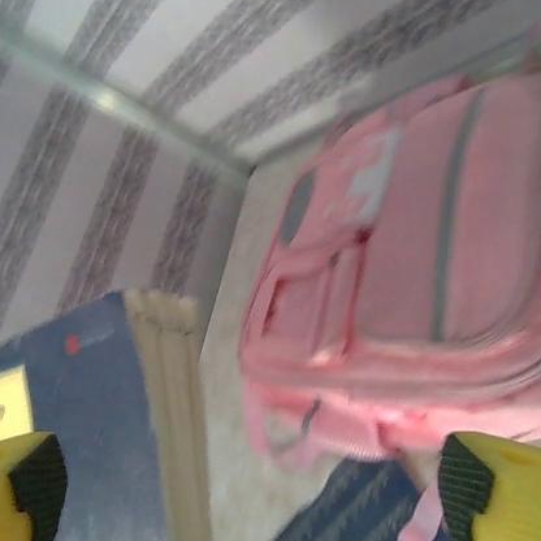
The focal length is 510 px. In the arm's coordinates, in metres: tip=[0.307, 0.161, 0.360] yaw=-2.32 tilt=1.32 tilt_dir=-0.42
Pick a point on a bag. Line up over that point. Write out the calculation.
Bag: at (458, 246)
Where the gripper would land: right of the picture
Offset right in the picture ≈ -0.046 m
Offset up in the picture ≈ 0.207 m
Picture right, in the arm's axes = (cos(yaw), sin(yaw)) = (cos(-2.32), sin(-2.32)) = (-0.681, -0.732)
Picture up, in the arm's axes = (-sin(yaw), cos(yaw)) = (0.732, -0.681)
Move = offset right * picture right + offset up * picture up = -0.046 * (-0.681, -0.732) + 0.207 * (0.732, -0.681) = (0.183, -0.107) m
Goal = tip + move = (0.307, 0.161) + (0.183, -0.107) = (0.490, 0.054) m
Length of the move = sqrt(0.183^2 + (-0.107)^2) = 0.212 m
Already lined up (within 0.02 m)? 0.212 >= 0.02, so no
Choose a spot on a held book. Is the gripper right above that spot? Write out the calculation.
Held book: at (81, 429)
Where the gripper would land: right of the picture
Offset right in the picture ≈ -0.098 m
Offset up in the picture ≈ 0.038 m
Picture right, in the arm's axes = (cos(yaw), sin(yaw)) = (cos(-2.32), sin(-2.32)) = (-0.681, -0.732)
Picture up, in the arm's axes = (-sin(yaw), cos(yaw)) = (0.732, -0.681)
Move = offset right * picture right + offset up * picture up = -0.098 * (-0.681, -0.732) + 0.038 * (0.732, -0.681) = (0.095, 0.046) m
Goal = tip + move = (0.307, 0.161) + (0.095, 0.046) = (0.402, 0.207) m
Length of the move = sqrt(0.095^2 + 0.046^2) = 0.106 m
Lined up (within 0.02 m)? 0.106 >= 0.02, so no
